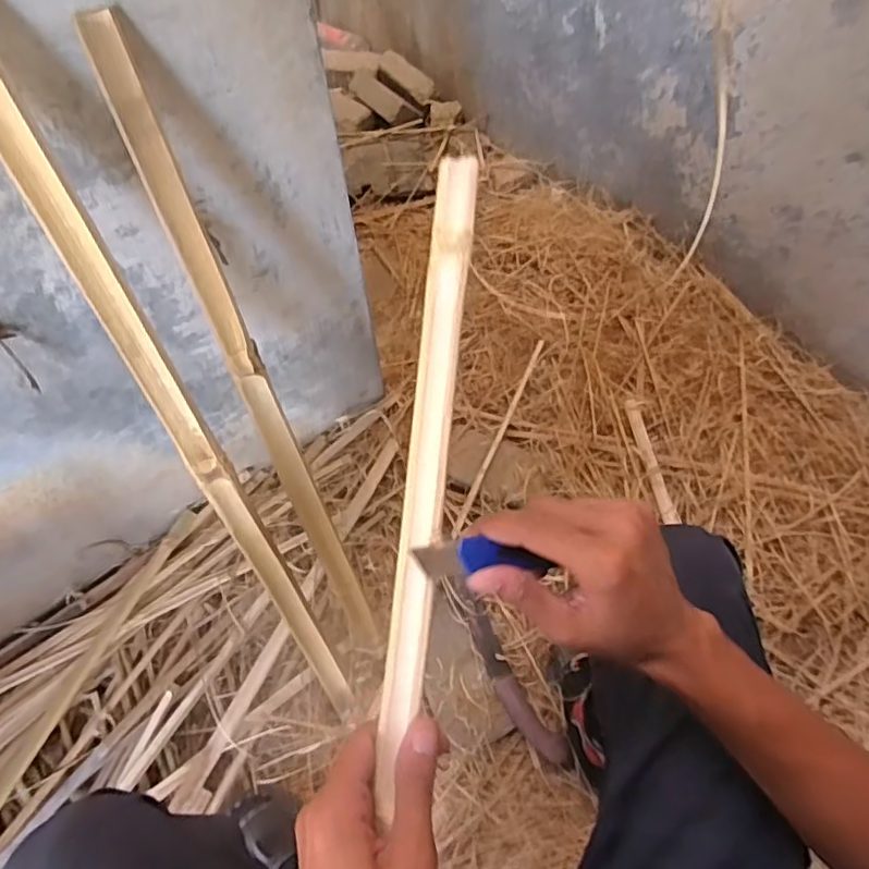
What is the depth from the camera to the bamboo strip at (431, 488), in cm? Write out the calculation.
Opposite edges: (460, 155), (384, 826)
Physical size across the line of sight ≈ 38.0 cm
Size in pixels = √((460 − 384)² + (826 − 155)²) = 675 px
Focal length ≈ 630 px
Distance from the camera = focal length × physical size ÷ size in pixels = 630 × 38.0 ÷ 675 = 35.5 cm
